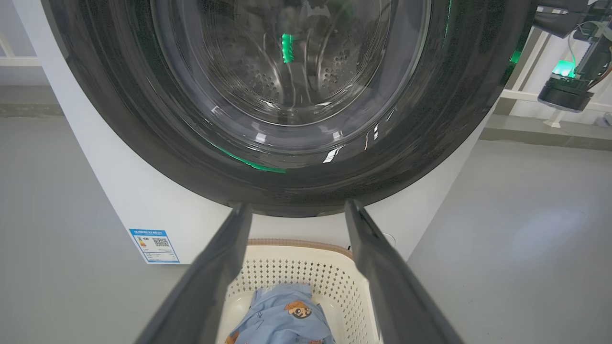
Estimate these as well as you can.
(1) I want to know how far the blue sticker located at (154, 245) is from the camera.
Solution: Roughly 43.9 cm
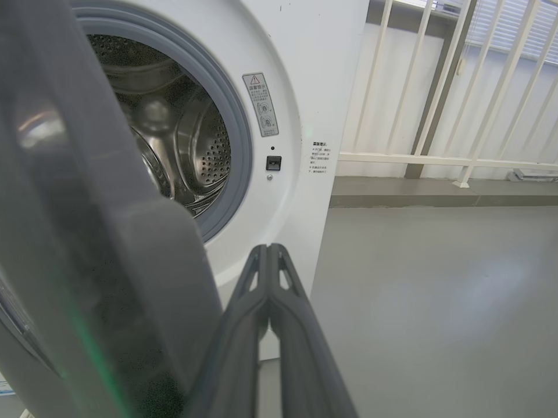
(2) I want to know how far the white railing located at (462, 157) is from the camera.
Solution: Roughly 153.1 cm
